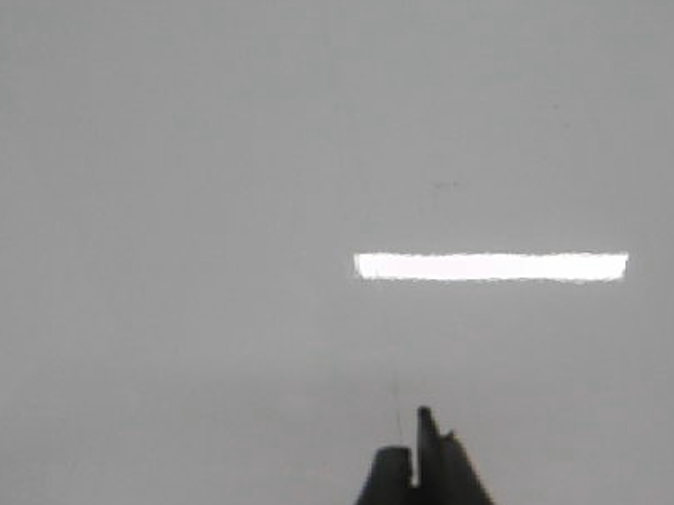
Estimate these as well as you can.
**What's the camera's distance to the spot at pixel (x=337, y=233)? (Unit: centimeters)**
about 32.4 cm

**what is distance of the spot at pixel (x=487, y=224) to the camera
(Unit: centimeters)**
about 31.7 cm

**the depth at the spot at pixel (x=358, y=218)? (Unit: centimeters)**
about 32.4 cm

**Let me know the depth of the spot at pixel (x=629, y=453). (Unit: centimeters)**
about 30.4 cm

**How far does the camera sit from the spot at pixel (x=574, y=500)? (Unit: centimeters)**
about 30.5 cm

